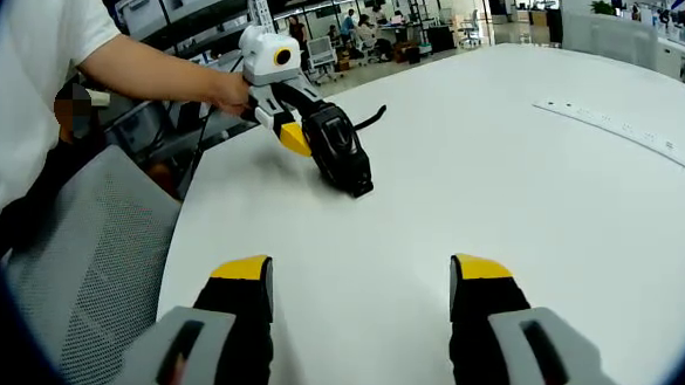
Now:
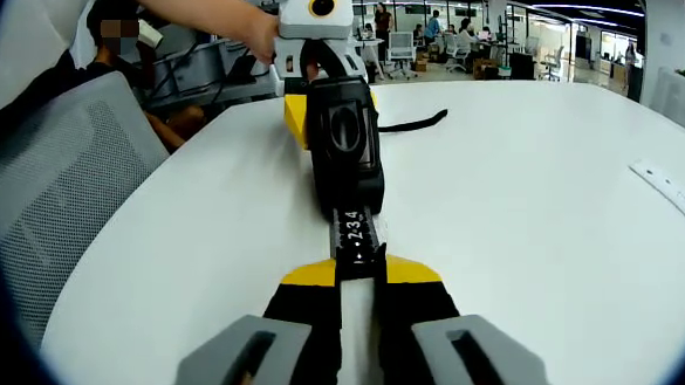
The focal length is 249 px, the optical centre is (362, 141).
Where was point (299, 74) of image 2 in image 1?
[281, 109]
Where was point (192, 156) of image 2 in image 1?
[201, 197]
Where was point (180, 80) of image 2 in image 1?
[133, 141]
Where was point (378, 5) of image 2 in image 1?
[290, 17]
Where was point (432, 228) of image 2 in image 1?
[402, 178]
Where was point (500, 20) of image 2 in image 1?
[410, 1]
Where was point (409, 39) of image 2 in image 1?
[327, 43]
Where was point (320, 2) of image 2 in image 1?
[281, 55]
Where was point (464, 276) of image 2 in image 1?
[429, 194]
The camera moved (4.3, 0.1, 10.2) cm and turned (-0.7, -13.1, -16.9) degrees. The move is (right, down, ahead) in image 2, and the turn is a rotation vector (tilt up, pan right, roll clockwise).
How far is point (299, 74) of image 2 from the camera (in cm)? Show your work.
In image 1: (281, 109)
Lens distortion: small
Without the rotation = (281, 109) rotated by (0.7, 13.1, 16.9) degrees = (352, 94)
Parallax in x = 352 − 299 = 53 px
Pixels from centre = 352 − 362 = -10 px
Depth = (focal length × move right − pixels from centre × move ahead) / parallax = (249 × 4.3 − (-10) × 10.2) / 53 = (1070.7 − (-102)) / 53 = 1172.7 / 53 = 22.1 cm
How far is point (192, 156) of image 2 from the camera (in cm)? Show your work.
In image 1: (201, 197)
Lens distortion: too large to triangulate
Estimated depth ≈ 27.3 cm
